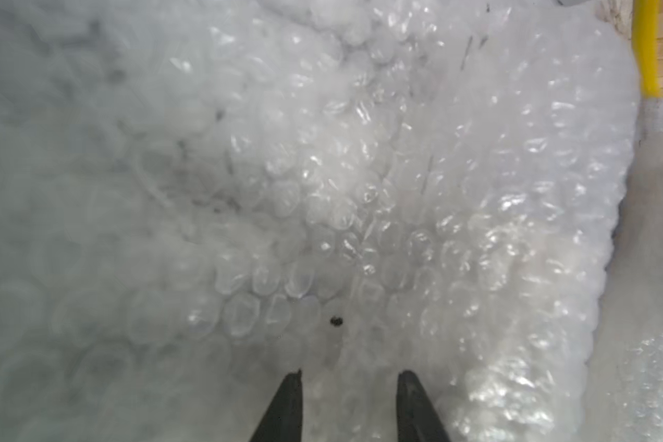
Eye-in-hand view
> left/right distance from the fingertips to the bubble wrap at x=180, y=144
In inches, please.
1.4 inches left
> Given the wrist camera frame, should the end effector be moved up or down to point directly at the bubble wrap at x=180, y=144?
up
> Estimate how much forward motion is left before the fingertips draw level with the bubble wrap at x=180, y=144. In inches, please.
0.4 inches
